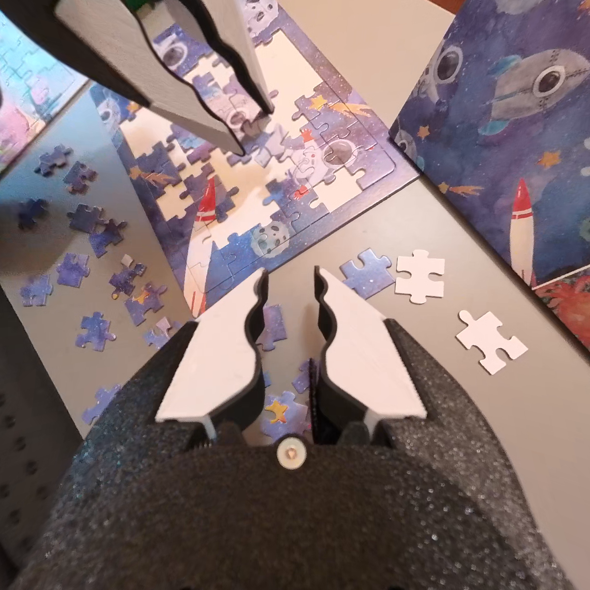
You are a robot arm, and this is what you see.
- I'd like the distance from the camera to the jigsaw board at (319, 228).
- 19.6 centimeters.
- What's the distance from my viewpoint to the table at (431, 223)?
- 18.0 centimeters.
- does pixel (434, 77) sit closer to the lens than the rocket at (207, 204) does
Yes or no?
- Yes.
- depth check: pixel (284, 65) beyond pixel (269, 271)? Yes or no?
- Yes.
